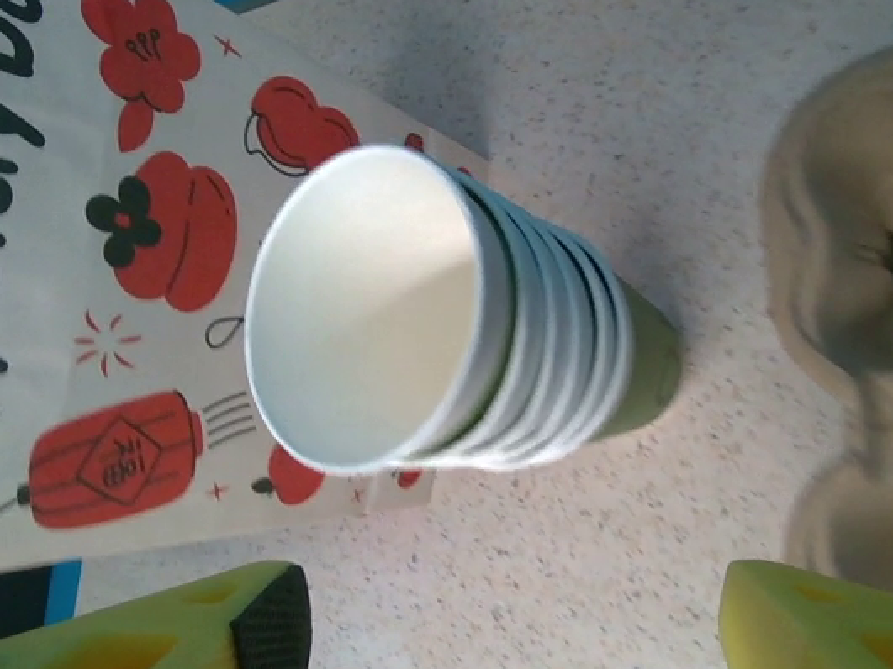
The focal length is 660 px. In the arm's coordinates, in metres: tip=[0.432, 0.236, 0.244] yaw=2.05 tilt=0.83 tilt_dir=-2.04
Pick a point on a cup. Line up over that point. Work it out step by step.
Cup: at (380, 306)
Spot straight below the gripper: (796, 507)
Gap right in the picture ≈ -0.103 m
Gap up in the picture ≈ 0.074 m
Picture right, in the arm's axes = (cos(yaw), sin(yaw)) = (cos(2.05), sin(2.05)) = (-0.461, 0.887)
Picture up, in the arm's axes = (-sin(yaw), cos(yaw)) = (-0.887, -0.461)
Move = gap right × picture right + gap up × picture up = -0.103 × (-0.461, 0.887) + 0.074 × (-0.887, -0.461) = (-0.018, -0.125) m
Goal = tip + move = (0.432, 0.236) + (-0.018, -0.125) = (0.414, 0.111) m
Length of the move = √((-0.018)² + (-0.125)²) = 0.126 m
Already lined up (within 0.02 m)? 0.126 ≥ 0.02, so no
